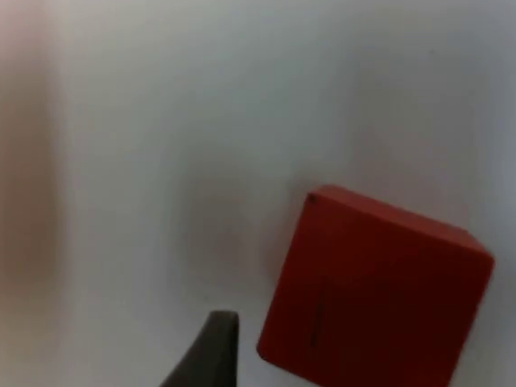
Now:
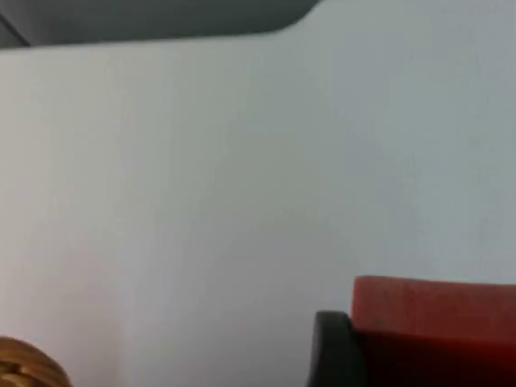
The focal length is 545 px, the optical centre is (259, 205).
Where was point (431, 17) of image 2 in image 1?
out of view
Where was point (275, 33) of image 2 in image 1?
out of view
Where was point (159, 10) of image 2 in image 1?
out of view
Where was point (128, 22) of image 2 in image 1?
out of view
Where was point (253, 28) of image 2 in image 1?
out of view
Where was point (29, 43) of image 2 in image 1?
out of view
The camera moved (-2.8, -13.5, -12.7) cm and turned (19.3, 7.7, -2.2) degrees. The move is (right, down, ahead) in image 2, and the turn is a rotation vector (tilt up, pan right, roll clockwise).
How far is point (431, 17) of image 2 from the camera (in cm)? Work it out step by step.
Match in image 1: out of view, so can't triangulate
Depth: about 39.6 cm
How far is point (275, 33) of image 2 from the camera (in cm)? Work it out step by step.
Match in image 1: out of view, so can't triangulate
Depth: about 41.0 cm
